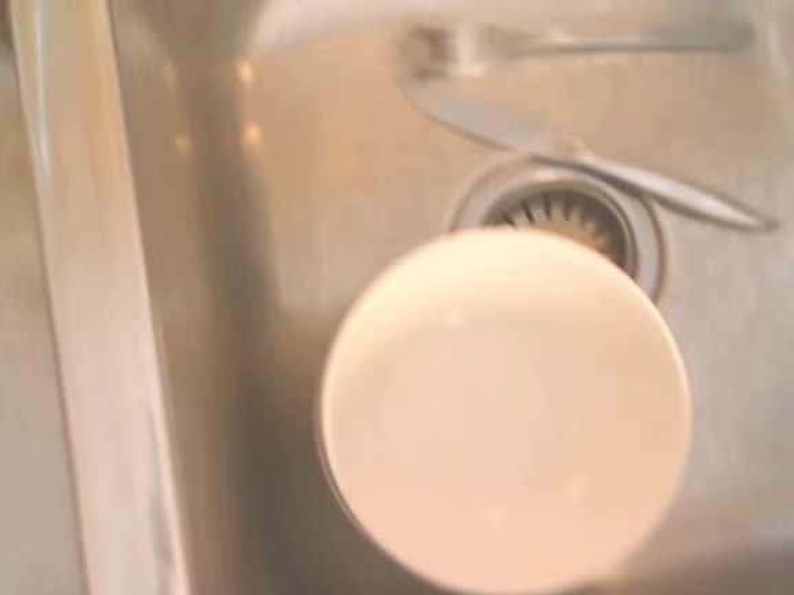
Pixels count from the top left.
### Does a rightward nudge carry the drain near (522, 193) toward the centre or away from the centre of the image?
away from the centre

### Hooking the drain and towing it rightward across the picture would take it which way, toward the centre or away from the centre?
away from the centre

